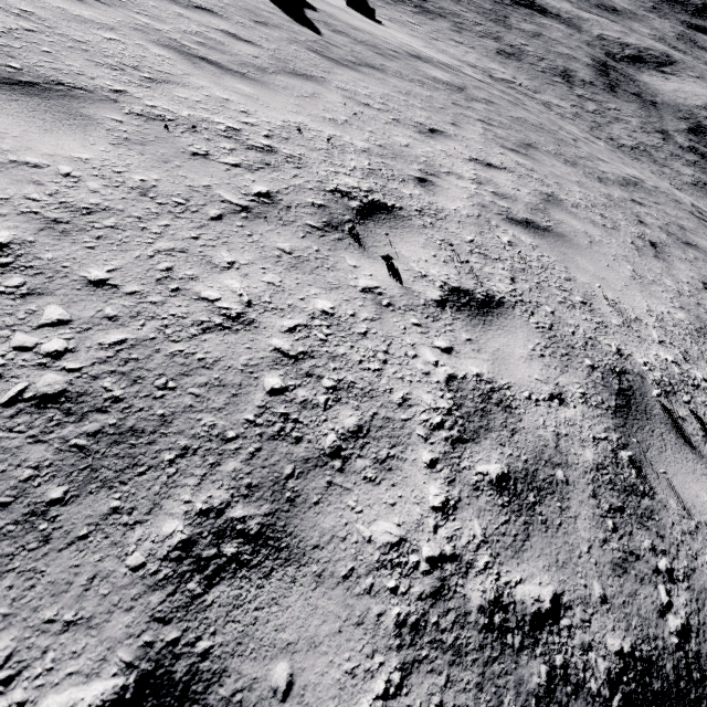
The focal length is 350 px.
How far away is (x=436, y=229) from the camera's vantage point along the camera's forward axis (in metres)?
2.91

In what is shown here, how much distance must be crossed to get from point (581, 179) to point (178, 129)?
8499mm

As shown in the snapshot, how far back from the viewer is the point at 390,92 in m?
6.81

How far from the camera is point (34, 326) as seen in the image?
1128mm

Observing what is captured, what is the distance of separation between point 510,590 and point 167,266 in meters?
1.76

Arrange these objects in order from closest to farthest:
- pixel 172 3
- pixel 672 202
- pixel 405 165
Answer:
pixel 405 165 → pixel 172 3 → pixel 672 202

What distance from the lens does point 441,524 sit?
1.20 meters

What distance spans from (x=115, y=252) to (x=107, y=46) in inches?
117

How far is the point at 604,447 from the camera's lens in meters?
1.81

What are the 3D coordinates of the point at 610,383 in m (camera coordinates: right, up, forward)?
(1.66, -0.20, 2.29)

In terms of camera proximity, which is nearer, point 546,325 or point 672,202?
point 546,325

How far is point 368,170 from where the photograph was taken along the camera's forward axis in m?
3.29

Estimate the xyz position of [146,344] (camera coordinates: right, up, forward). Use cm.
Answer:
(-72, 3, 123)

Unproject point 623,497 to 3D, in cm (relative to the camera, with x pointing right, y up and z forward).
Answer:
(124, -66, 162)

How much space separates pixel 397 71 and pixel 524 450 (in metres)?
10.9

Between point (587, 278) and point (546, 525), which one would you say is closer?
point (546, 525)

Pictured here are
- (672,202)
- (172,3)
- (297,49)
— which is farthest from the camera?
(672,202)

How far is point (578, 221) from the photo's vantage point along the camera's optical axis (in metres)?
5.04

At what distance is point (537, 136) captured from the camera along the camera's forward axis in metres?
9.85

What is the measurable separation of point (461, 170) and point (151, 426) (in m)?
4.90

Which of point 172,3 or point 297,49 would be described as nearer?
point 172,3

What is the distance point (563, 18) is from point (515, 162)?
80850 mm

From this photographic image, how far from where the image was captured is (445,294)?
225 centimetres
